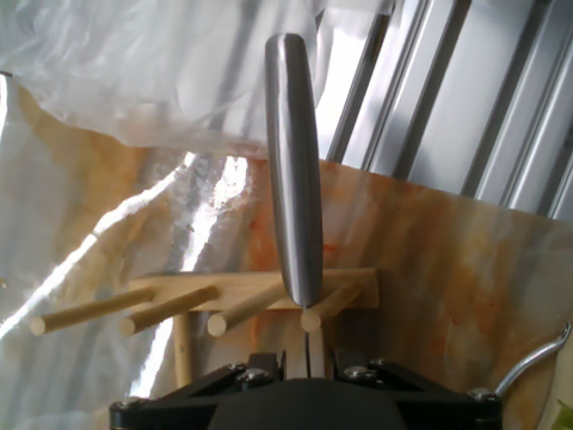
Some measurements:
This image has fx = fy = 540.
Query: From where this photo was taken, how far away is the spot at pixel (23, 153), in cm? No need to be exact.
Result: 38 cm.
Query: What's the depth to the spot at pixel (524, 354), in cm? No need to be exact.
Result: 29 cm.
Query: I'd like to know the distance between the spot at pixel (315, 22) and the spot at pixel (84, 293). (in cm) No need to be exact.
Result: 23 cm.
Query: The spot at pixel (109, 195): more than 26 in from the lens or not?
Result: No.
